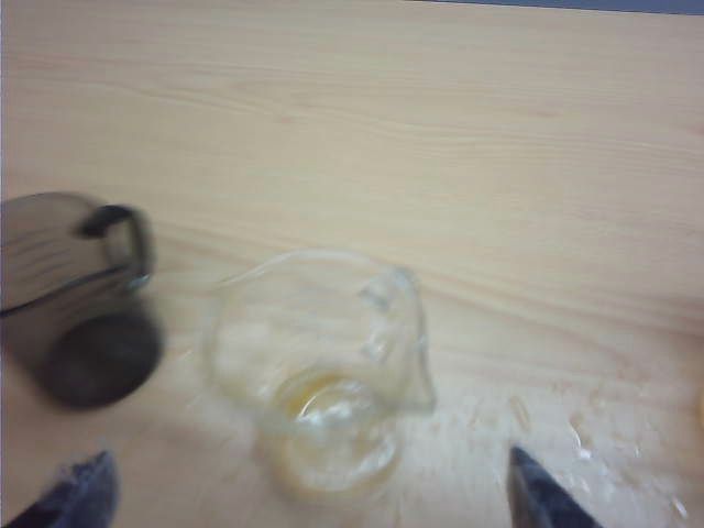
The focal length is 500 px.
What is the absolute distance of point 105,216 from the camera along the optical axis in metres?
0.189

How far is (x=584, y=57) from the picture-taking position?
37.5cm

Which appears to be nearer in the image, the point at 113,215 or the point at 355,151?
the point at 113,215

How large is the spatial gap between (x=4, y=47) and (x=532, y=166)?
459 mm

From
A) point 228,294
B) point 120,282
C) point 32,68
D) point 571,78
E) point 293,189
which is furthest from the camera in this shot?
point 32,68

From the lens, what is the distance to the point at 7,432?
18.2 cm

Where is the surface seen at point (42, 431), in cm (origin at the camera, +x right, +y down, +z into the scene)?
(-11.5, 6.1, 18.2)

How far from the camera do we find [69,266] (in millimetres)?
193

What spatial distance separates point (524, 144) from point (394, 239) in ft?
0.371

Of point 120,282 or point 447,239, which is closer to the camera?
point 120,282

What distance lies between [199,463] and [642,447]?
150 mm

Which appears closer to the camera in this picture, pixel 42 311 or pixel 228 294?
pixel 42 311

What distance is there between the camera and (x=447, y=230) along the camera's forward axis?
24.9 cm

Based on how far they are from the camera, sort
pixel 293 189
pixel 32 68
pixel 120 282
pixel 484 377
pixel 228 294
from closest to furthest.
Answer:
pixel 120 282 < pixel 484 377 < pixel 228 294 < pixel 293 189 < pixel 32 68

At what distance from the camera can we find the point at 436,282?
8.85 inches

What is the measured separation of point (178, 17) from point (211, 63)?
0.381ft

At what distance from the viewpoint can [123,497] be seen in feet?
0.541

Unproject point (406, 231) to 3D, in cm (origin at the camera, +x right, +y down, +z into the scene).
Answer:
(2.4, -1.5, 24.9)

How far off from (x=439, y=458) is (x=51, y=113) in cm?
34.4

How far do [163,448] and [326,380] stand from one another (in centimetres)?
6.1

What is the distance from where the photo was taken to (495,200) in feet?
0.863

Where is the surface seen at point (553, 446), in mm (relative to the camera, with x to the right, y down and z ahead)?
(67, 62, 171)

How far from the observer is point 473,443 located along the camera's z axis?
0.567 ft
